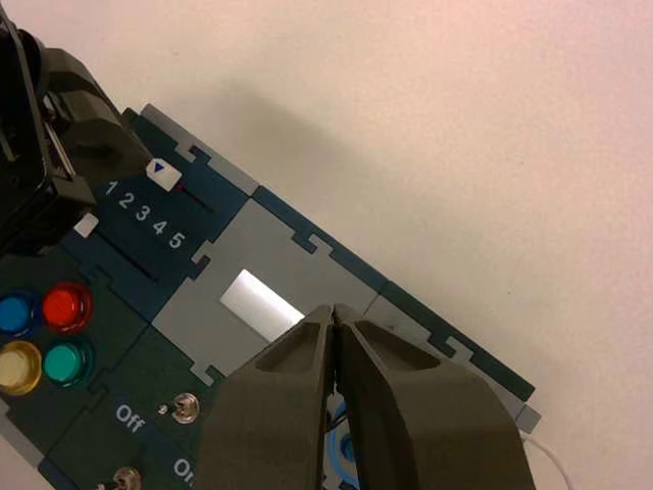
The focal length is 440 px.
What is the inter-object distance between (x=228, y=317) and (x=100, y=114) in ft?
0.43

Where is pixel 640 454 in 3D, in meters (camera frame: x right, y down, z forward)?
(0.217, 0.146, 0.309)

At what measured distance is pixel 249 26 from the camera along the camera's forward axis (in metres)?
0.39

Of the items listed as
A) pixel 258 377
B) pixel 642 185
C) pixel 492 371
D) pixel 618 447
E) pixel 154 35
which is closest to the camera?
pixel 258 377

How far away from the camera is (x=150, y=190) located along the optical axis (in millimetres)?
274

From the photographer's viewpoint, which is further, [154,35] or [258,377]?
[154,35]

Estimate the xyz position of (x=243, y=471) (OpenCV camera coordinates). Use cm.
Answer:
(-1.3, 3.6, 6.8)

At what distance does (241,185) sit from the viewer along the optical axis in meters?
0.27

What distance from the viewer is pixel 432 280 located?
0.34 metres

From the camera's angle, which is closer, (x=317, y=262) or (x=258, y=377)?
(x=258, y=377)

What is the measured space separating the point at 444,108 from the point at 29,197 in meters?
0.31

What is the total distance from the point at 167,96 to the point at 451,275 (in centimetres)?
28.8

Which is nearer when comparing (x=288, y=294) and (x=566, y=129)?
(x=288, y=294)

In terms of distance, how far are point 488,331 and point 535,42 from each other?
244mm

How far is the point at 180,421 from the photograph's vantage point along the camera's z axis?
0.808ft

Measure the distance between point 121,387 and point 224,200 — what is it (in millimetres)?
129

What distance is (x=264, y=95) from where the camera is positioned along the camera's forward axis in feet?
1.23

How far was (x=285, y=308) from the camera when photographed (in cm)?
25.7

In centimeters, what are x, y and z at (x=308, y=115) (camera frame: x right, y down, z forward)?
(-1.6, -11.0, 37.0)

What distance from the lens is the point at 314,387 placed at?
0.08 m

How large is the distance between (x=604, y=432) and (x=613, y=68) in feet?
0.93

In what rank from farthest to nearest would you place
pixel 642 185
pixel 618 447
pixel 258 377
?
pixel 642 185 → pixel 618 447 → pixel 258 377

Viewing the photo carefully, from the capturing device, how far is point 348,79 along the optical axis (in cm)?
37.5
